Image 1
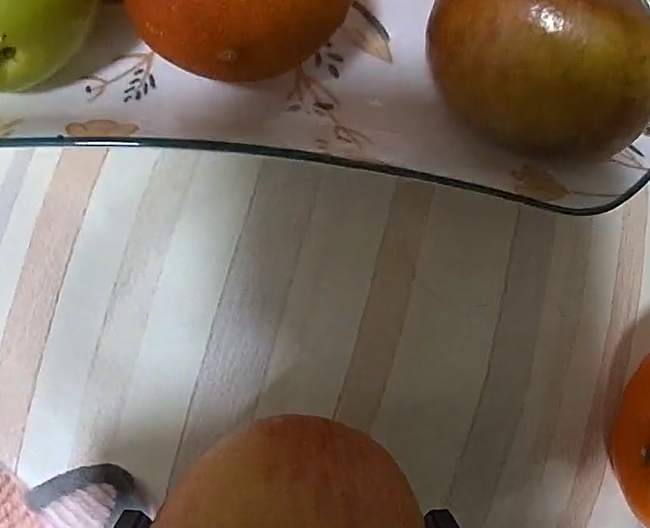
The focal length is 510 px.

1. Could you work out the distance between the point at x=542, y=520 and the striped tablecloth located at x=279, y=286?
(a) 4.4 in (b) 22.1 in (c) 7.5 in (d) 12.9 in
a
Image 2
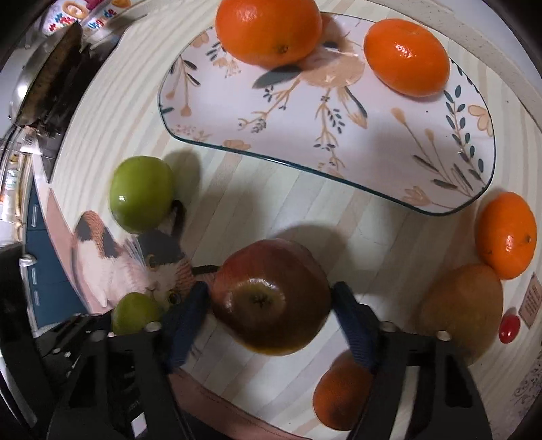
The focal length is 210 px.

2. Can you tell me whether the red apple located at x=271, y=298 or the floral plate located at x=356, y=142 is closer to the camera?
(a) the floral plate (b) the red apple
b
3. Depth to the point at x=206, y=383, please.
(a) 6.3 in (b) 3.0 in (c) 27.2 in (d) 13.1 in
a
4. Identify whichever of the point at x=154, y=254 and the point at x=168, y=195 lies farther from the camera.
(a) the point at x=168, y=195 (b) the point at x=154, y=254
b
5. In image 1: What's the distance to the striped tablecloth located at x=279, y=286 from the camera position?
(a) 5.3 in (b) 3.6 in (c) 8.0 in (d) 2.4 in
a
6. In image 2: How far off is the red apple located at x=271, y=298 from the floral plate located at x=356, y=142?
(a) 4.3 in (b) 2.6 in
a
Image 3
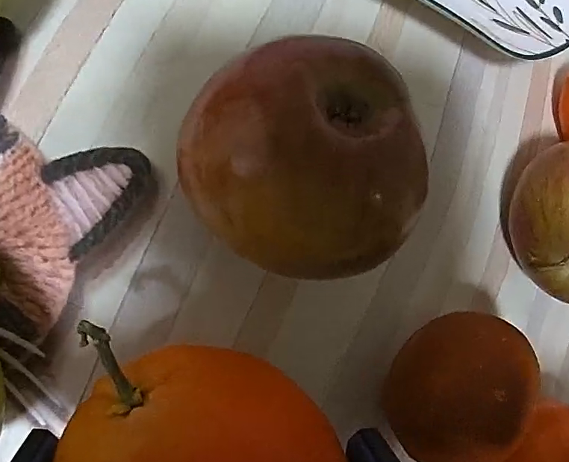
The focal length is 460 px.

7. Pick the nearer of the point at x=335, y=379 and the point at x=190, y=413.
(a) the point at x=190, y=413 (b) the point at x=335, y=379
a
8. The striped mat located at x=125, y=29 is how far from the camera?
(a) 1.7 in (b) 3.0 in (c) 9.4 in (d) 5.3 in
d
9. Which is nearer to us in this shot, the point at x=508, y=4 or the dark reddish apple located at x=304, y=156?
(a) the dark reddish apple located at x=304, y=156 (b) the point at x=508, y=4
a
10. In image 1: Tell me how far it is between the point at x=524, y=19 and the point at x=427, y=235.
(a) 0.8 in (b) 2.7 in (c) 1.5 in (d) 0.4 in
b
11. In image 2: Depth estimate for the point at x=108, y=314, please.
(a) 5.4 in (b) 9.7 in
a
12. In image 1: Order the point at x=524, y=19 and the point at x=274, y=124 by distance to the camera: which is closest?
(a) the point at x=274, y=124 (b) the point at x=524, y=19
b
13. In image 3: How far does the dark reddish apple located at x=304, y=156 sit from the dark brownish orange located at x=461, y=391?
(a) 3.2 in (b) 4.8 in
a
